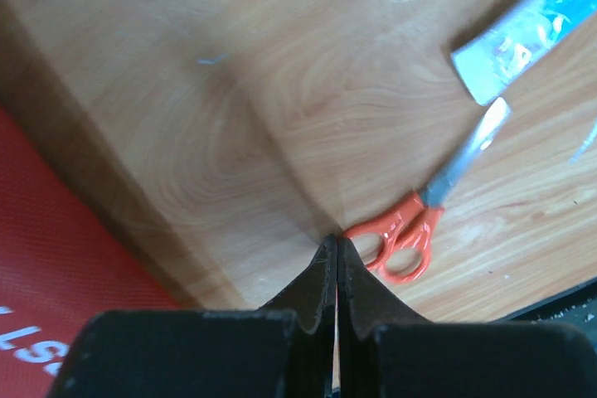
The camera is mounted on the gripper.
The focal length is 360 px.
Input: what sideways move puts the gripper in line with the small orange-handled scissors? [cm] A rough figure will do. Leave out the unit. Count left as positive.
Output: -3
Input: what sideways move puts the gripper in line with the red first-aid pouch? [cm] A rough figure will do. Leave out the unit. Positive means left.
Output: +7
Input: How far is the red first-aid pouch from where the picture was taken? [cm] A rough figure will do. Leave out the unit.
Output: 9
